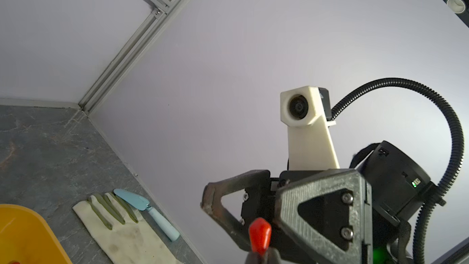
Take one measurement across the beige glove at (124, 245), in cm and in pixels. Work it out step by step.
Actual size ≈ 11.5 cm
Edges: (109, 258), (149, 225)
Size in the image = √((149 − 109)² + (258 − 225)²) = 52 px
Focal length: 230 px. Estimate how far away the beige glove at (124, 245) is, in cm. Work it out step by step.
Depth = focal length × actual size ÷ size in the image = 230 × 11.5 ÷ 52 = 50.9 cm
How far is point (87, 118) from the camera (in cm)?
67.7
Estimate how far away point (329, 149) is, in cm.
17.1
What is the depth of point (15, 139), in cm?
47.1
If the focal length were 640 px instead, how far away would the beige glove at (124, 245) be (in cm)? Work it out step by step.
Depth = focal length × actual size ÷ size in the image = 640 × 11.5 ÷ 52 = 141.5 cm
